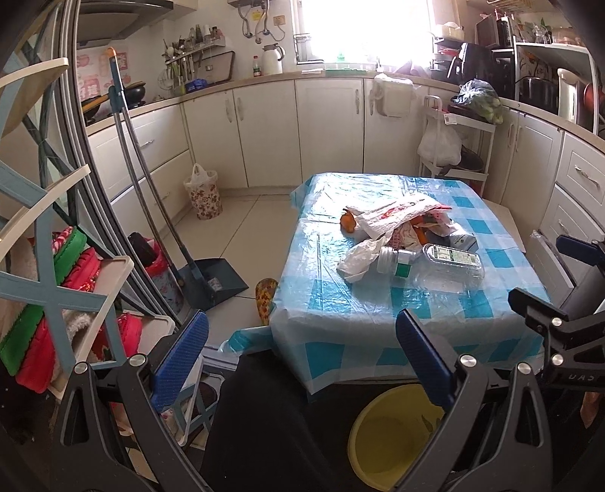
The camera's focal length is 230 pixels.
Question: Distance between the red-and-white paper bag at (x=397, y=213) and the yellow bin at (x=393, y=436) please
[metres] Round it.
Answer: Best guess: 0.53 m.

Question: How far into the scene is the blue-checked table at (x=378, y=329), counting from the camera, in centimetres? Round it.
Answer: Somewhere near 27 cm.

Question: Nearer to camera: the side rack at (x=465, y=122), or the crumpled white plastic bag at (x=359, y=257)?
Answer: Going with the crumpled white plastic bag.

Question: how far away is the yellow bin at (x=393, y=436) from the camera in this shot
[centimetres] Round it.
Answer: Its depth is about 40 cm.

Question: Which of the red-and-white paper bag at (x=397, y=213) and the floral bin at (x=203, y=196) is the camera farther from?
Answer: It's the floral bin.

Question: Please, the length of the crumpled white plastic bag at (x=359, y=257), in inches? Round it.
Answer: That's around 3 in.

